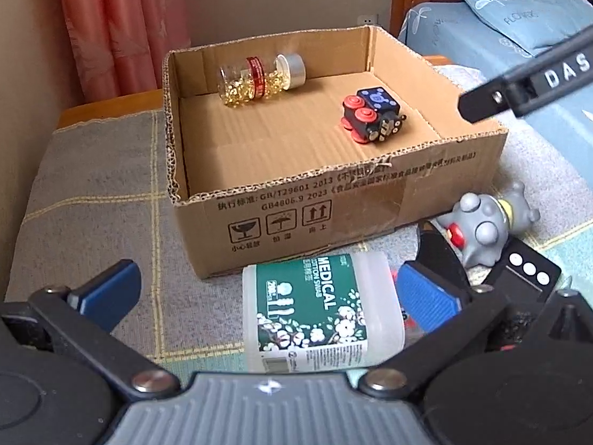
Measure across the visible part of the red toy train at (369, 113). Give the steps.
True size ≈ 4.9 cm
Opposite edges: (357, 93), (385, 138)
Apparent size = √((385 - 357)² + (138 - 93)²) = 53 px
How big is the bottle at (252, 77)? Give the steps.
True size ≈ 9.7 cm
Opposite edges: (218, 88), (303, 63)
Apparent size = √((303 - 218)² + (88 - 63)²) = 89 px
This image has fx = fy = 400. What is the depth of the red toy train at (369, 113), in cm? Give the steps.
Distance = focal length × true size / apparent size = 400 × 4.9 / 53 = 37.0 cm
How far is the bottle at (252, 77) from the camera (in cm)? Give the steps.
Distance = focal length × true size / apparent size = 400 × 9.7 / 89 = 43.6 cm
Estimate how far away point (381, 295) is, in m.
0.197
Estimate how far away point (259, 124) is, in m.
0.395
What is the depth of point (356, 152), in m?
0.347
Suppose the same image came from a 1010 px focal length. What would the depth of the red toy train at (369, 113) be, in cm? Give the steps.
Distance = focal length × true size / apparent size = 1010 × 4.9 / 53 = 93.4 cm
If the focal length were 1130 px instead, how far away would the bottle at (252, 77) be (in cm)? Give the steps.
Distance = focal length × true size / apparent size = 1130 × 9.7 / 89 = 123.2 cm
